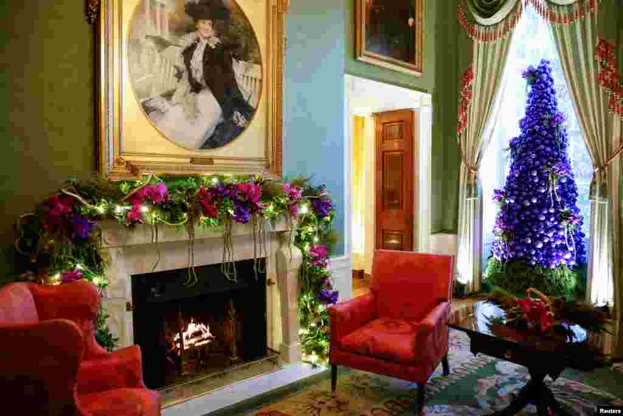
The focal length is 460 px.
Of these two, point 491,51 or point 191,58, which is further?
point 491,51

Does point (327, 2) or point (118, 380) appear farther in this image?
point (327, 2)

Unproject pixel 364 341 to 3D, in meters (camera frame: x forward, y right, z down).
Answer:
(3.00, 0.35, 0.88)

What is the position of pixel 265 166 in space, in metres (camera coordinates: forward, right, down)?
(3.56, -0.36, -0.32)

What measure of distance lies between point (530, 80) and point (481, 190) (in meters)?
1.39

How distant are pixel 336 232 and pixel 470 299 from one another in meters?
2.49

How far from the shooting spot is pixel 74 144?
2699 millimetres

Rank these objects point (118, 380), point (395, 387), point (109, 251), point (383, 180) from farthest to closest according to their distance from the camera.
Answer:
point (383, 180) → point (395, 387) → point (109, 251) → point (118, 380)

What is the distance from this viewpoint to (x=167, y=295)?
3.07 m

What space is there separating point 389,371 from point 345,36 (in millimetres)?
3259

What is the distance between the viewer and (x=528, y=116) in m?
4.99

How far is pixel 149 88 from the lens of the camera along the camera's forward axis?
2938mm

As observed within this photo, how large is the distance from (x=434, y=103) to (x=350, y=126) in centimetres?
181

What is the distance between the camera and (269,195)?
3277 millimetres

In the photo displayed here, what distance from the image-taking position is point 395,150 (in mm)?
6090

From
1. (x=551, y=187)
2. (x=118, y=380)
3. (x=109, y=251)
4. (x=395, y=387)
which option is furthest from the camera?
(x=551, y=187)

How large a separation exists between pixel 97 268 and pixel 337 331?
1.59 m

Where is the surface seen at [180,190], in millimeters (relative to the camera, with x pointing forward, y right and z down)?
(2887, -832, -108)

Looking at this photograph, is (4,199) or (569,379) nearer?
(4,199)

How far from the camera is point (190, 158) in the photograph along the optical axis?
10.3ft

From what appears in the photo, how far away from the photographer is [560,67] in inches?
200

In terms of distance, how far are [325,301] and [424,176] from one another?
9.13 ft

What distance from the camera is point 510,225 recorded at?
5.13 meters
